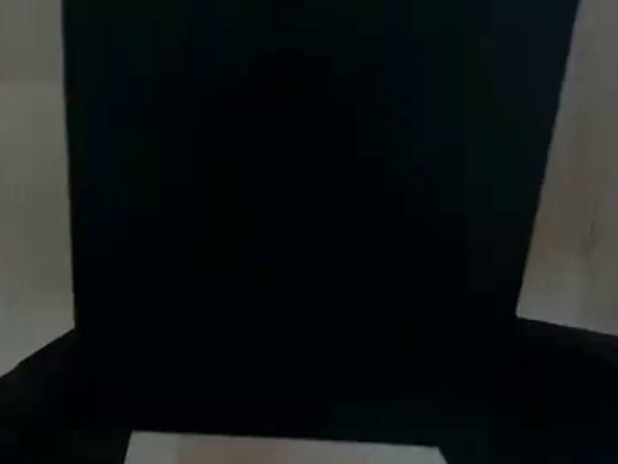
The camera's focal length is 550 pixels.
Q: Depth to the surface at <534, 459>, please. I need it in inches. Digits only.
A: 2.8
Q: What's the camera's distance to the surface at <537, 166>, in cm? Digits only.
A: 6.8
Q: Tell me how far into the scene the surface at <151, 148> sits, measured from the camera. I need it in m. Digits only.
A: 0.061
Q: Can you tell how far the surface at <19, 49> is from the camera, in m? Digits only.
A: 0.097
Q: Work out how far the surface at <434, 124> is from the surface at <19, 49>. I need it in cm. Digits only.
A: 8.0
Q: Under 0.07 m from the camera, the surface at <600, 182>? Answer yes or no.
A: No
